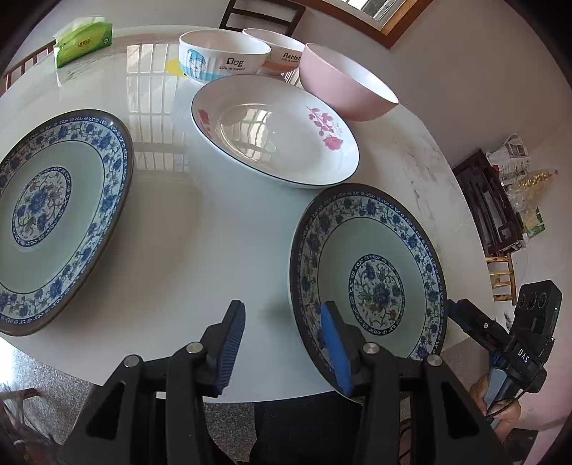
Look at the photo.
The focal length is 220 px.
<question>What's the straight distance from the spot at (465, 244) over to the spot at (315, 244), in inches? Leave out the unit.</question>
<answer>15</answer>
<question>What's the straight distance from the spot at (293, 302) over to the spot at (326, 73), in inches? Leave out the unit.</question>
<answer>9</answer>
<question>What's the straight distance from the spot at (341, 345) over to the spot at (151, 256), in inches? Leave out the unit.</question>
<answer>5</answer>
<question>Which is farther from the spot the photo was taken from, the spot at (326, 73) or the spot at (293, 302)?</question>
<answer>spot at (326, 73)</answer>
